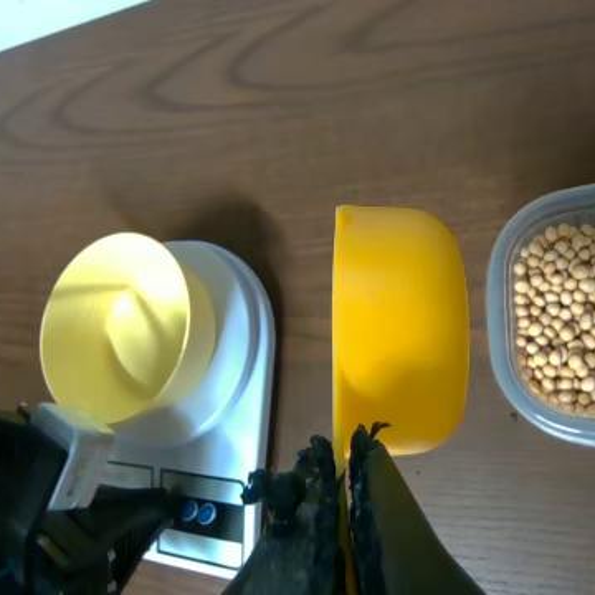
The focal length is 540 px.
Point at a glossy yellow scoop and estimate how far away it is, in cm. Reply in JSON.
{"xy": [400, 290], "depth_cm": 11.0}
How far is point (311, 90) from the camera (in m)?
0.41
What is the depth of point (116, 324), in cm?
37.8
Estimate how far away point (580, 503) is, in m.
0.28
